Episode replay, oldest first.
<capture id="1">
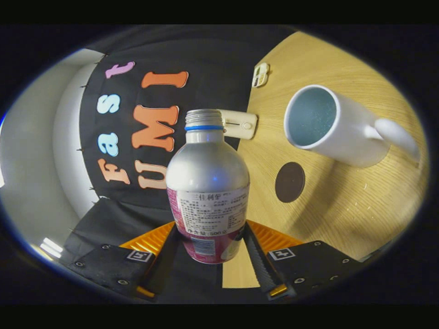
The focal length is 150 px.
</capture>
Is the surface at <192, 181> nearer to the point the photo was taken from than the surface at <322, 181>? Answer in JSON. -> {"result": true}
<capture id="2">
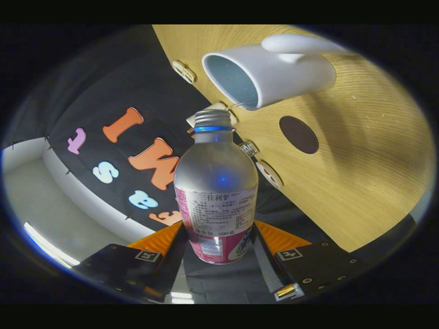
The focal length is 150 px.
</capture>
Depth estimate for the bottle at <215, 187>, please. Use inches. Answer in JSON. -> {"result_in": 3.5}
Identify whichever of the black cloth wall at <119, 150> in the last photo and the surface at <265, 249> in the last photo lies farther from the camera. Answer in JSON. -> {"result": "black cloth wall at <119, 150> in the last photo"}
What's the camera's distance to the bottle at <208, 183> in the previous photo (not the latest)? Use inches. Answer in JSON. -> {"result_in": 3.5}
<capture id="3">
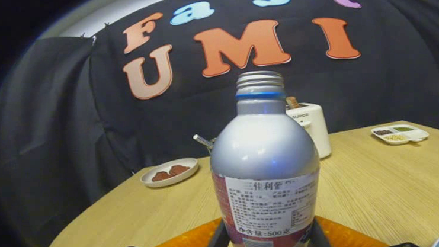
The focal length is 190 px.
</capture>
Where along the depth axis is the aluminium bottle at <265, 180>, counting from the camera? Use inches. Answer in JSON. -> {"result_in": 3.4}
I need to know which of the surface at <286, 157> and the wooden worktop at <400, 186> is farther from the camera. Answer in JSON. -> {"result": "wooden worktop at <400, 186>"}
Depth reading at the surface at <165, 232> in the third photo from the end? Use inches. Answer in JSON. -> {"result_in": 4.3}
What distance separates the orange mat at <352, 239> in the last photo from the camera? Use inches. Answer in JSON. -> {"result_in": 2.8}
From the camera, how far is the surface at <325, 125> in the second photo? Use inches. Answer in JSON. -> {"result_in": 5.2}
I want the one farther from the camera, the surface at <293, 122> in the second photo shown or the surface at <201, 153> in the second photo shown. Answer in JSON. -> {"result": "surface at <293, 122> in the second photo shown"}
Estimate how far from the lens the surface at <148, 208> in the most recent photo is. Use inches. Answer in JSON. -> {"result_in": 15.3}
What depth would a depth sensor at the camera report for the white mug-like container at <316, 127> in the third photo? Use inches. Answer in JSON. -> {"result_in": 14.9}
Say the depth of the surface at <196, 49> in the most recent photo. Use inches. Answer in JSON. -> {"result_in": 27.5}
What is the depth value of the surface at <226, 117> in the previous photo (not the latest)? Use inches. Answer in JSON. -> {"result_in": 4.0}
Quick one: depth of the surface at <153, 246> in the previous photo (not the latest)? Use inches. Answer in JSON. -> {"result_in": 3.3}
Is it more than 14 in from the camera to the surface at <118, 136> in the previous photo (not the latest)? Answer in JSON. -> {"result": true}
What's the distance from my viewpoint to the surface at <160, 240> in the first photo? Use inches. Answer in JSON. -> {"result_in": 3.7}
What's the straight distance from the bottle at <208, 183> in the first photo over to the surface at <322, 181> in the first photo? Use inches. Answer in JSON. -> {"result_in": 6.0}
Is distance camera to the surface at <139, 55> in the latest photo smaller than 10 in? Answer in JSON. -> {"result": false}
